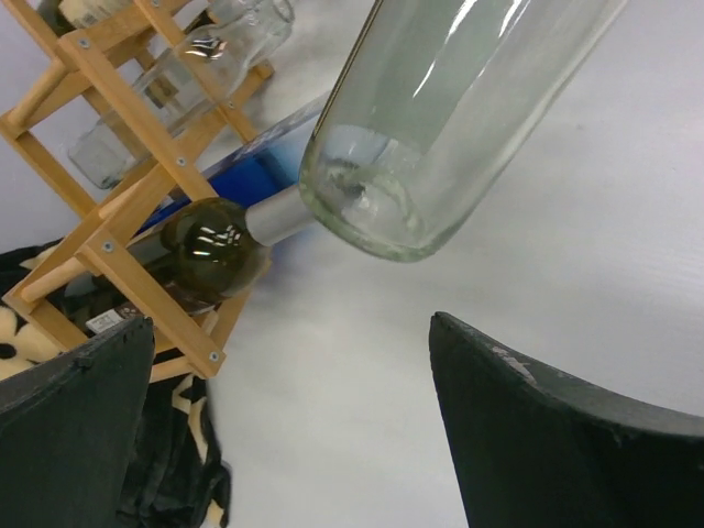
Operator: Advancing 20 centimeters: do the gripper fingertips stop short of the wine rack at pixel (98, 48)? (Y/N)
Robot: Y
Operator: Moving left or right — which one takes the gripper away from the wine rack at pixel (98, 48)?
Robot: right
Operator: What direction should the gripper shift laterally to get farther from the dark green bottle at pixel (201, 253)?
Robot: right
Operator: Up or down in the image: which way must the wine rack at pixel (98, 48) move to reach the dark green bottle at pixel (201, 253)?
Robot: down
